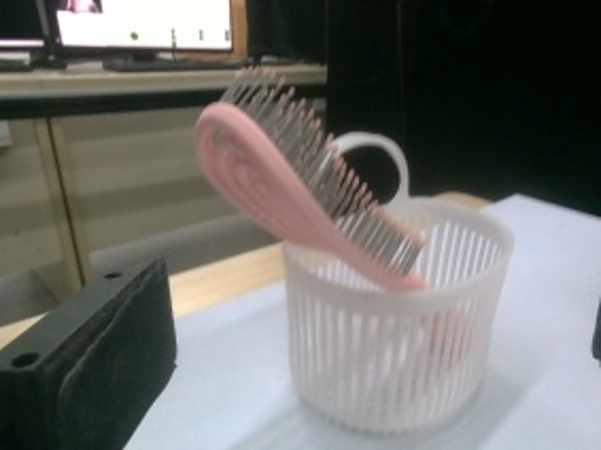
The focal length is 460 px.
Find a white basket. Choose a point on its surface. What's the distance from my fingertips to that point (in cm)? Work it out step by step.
Where the fingertips would meet: at (377, 276), depth ≈ 11.4 cm
White basket: at (389, 347), depth ≈ 21.1 cm
Ahead = object depth − fingertip depth = 21.1 − 11.4 = 9.7 cm
Right of the fingertips ≈ 1.4 cm
Down from the fingertips ≈ 3.9 cm
Distance = √(ahead² + right² + down²) = √(9.7² + 1.4² + 3.9²) = 10.5 cm
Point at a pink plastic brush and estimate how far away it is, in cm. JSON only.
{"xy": [277, 168], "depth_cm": 14.9}
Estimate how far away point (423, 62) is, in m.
1.475
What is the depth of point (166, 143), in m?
1.405
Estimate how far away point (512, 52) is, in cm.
125.7
